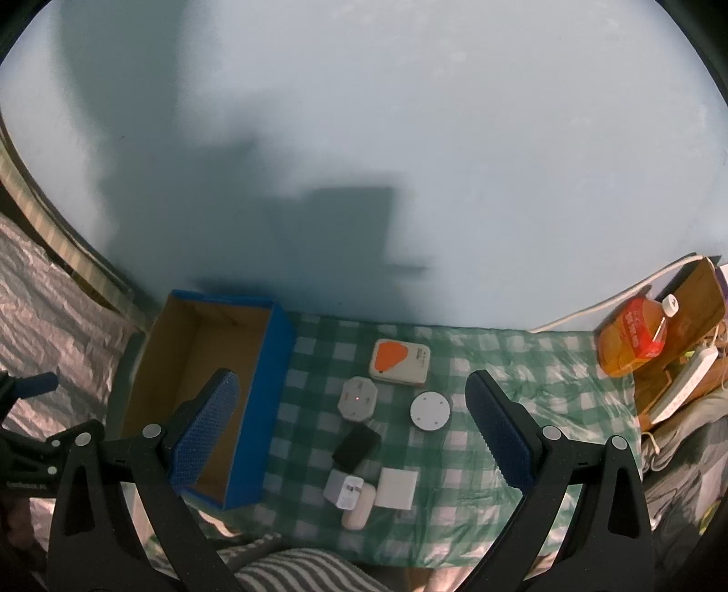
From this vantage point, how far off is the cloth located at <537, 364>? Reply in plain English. The depth of the cloth located at <537, 364> is 16.5 inches.
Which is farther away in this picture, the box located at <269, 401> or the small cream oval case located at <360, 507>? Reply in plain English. Of the box located at <269, 401> and the small cream oval case located at <360, 507>, the more remote from the camera is the box.
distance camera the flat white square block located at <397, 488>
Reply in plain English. The range from the camera to the flat white square block located at <397, 488> is 12.7 inches.
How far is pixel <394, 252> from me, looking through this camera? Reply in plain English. In this image, the depth of pixel <394, 252> is roughly 13.5 inches.
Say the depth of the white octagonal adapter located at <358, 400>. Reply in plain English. Measured from the camera, the white octagonal adapter located at <358, 400> is 16.3 inches away.
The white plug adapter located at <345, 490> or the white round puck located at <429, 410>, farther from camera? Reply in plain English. Of the two, the white plug adapter located at <345, 490> and the white round puck located at <429, 410>, the farther is the white round puck.
